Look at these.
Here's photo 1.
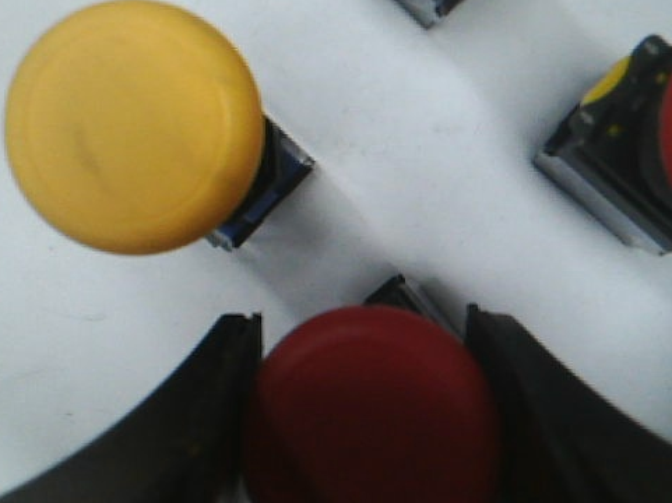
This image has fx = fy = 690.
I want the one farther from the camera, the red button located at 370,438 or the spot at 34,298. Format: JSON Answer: {"answer": "spot at 34,298"}
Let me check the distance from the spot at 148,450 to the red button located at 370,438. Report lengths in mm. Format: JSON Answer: {"answer_mm": 34}
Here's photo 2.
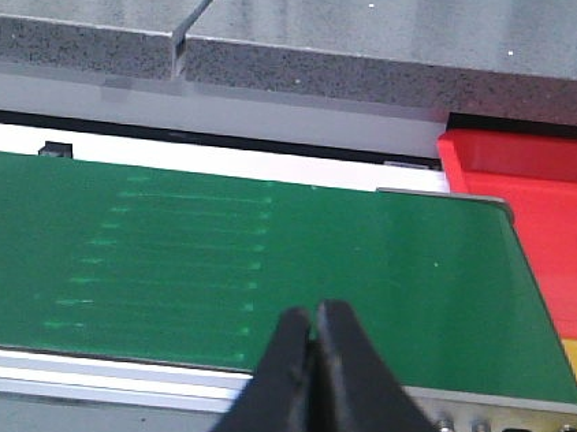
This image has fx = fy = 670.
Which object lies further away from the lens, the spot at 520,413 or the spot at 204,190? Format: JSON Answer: {"answer": "spot at 204,190"}
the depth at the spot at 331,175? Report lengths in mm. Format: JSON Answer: {"answer_mm": 527}
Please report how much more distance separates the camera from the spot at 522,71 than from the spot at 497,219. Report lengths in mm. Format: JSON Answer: {"answer_mm": 137}
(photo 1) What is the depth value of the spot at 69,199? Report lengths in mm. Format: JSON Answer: {"answer_mm": 104}
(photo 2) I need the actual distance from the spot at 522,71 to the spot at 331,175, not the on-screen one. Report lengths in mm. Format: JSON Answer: {"answer_mm": 164}
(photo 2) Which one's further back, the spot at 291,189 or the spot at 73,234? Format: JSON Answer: {"answer": "spot at 291,189"}
